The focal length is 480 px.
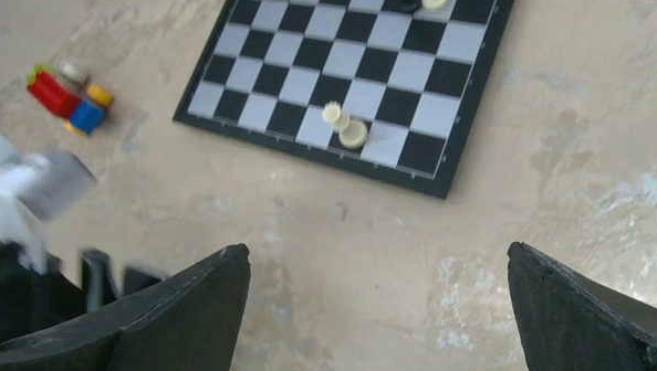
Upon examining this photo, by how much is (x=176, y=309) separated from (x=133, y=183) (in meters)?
0.505

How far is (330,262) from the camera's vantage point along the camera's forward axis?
43.6 cm

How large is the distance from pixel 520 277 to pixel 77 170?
0.294m

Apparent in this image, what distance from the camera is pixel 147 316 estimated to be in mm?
91

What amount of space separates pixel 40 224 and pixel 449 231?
29.4cm

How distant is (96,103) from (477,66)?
44.0 centimetres

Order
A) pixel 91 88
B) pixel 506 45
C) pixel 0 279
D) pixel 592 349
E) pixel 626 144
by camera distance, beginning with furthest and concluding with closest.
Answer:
1. pixel 91 88
2. pixel 506 45
3. pixel 626 144
4. pixel 0 279
5. pixel 592 349

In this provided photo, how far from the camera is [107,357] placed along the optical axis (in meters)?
0.077

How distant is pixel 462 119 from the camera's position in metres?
0.395

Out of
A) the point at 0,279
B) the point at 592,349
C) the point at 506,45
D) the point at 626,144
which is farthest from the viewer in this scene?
the point at 506,45

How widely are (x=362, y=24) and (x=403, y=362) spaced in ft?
1.026

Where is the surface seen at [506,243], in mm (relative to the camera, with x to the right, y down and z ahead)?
(143, 47, 373)

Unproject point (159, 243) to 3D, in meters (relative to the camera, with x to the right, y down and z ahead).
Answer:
(-0.176, 0.062, 0.527)

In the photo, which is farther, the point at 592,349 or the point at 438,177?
the point at 438,177

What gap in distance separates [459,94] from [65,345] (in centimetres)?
37.5

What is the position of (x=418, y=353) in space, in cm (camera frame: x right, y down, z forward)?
(7.3, 13.6, 38.0)

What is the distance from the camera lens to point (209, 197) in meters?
0.516

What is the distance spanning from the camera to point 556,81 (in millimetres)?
390

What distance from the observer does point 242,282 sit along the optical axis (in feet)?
0.478

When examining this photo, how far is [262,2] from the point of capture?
1.746 feet

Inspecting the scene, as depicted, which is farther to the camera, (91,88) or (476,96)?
(91,88)

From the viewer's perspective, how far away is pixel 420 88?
1.379 ft
